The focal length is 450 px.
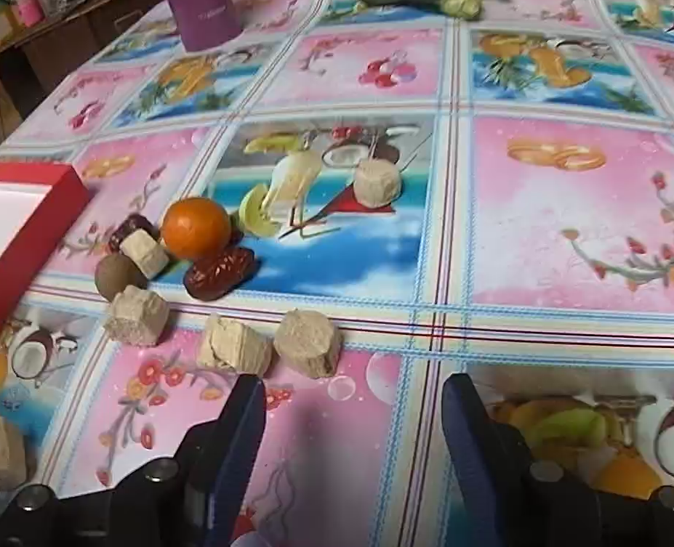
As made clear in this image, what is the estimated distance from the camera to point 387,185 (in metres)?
0.20

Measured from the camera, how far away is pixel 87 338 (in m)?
0.19

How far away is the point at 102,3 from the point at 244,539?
1.57 m

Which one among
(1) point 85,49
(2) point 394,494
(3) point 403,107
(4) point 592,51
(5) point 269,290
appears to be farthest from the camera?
(1) point 85,49

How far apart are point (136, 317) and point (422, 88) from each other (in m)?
0.22

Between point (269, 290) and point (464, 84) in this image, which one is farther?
point (464, 84)

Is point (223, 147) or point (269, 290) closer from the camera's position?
point (269, 290)

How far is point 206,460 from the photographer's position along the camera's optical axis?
0.08m

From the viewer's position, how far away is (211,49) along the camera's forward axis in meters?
0.40

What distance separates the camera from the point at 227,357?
143mm

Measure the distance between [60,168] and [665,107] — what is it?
1.312 feet

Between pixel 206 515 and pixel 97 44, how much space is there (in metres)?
1.60

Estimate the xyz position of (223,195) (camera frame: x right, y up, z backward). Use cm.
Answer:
(-6.1, 4.2, -23.4)

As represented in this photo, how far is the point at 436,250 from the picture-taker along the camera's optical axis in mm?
182

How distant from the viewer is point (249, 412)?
0.10 m

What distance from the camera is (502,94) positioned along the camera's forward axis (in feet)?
0.82

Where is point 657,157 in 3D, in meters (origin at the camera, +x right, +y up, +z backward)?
(0.175, 0.064, -0.193)

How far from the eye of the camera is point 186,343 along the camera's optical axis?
0.18 m

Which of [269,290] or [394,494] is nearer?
[394,494]

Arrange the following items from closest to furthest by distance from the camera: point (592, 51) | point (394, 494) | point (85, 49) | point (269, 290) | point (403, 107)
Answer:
point (394, 494)
point (269, 290)
point (403, 107)
point (592, 51)
point (85, 49)

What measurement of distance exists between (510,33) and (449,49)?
65 millimetres

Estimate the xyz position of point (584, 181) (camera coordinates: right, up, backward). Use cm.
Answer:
(12.0, 4.5, -19.0)

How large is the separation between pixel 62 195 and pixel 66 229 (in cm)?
2.2
